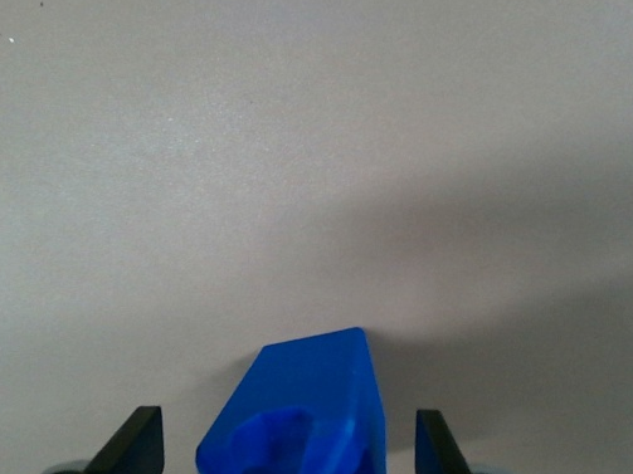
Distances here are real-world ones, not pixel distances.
d(point (159, 428), point (181, 110)): 12.7 centimeters
camera range to point (159, 428): 13.7 centimeters
lens-to-point (281, 333) distance: 21.0 centimeters
point (324, 409) depth value: 13.0 centimeters
depth at point (181, 110): 20.4 centimeters
point (564, 340) camera depth: 19.4 centimeters
point (507, 54) depth (from camera): 18.4 centimeters
point (87, 110) distance from lens: 21.0 centimeters
